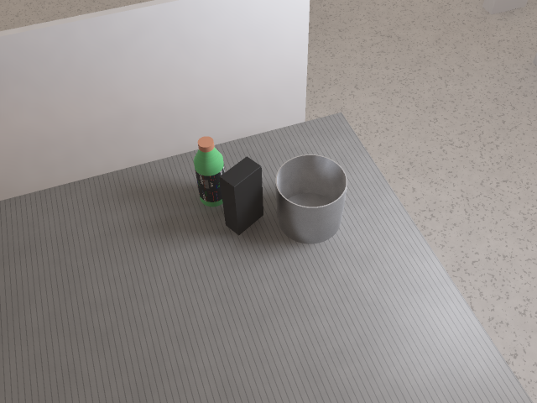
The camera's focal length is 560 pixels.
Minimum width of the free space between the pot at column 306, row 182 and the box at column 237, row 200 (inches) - 1.0 inches
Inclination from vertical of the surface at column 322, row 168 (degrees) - 0°
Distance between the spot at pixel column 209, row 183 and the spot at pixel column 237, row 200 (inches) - 3.9 inches
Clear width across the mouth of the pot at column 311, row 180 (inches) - 5.1 inches
